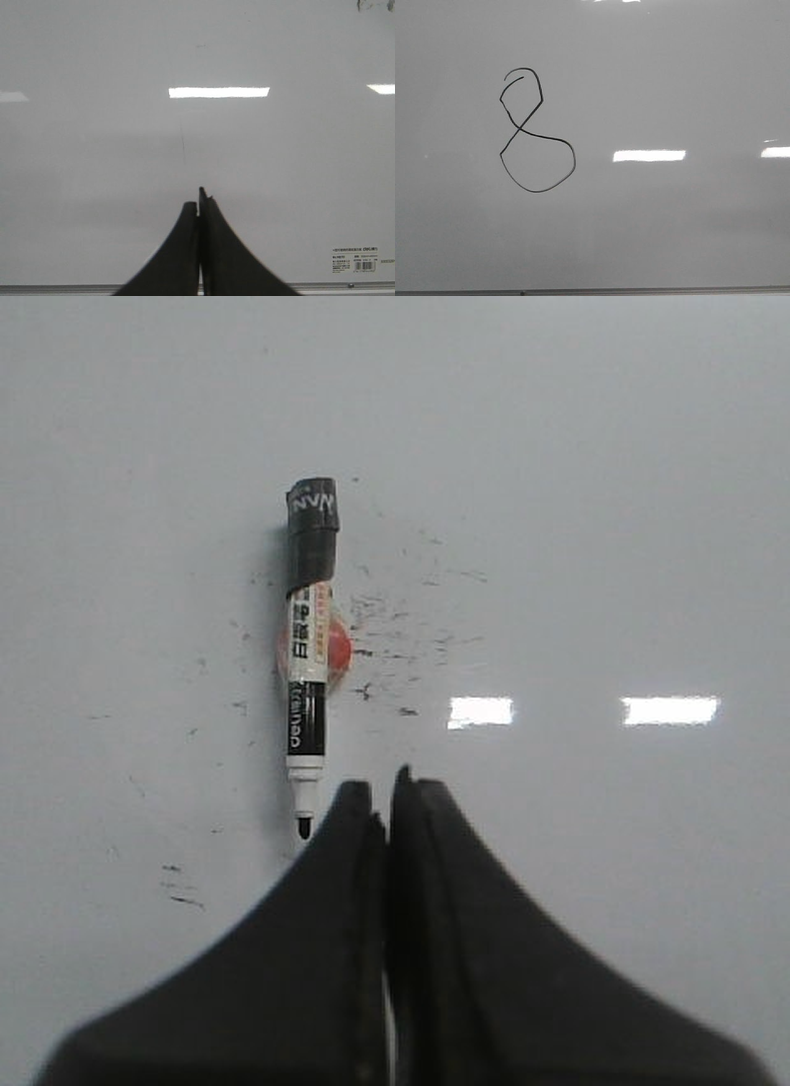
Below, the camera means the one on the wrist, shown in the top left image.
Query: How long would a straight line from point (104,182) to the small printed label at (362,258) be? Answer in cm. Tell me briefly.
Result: Around 29 centimeters, point to point.
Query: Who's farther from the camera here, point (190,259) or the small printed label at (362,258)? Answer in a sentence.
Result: My answer is the small printed label at (362,258).
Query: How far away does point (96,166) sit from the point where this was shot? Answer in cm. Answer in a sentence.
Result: I'd say 32 centimeters.
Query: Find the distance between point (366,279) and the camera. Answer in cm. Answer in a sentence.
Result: It's about 33 centimeters away.
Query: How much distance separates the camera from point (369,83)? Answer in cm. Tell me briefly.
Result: Somewhere near 31 centimeters.
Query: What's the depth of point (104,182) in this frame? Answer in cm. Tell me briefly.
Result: About 32 centimeters from the camera.
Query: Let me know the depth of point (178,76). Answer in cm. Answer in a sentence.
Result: That's 31 centimeters.
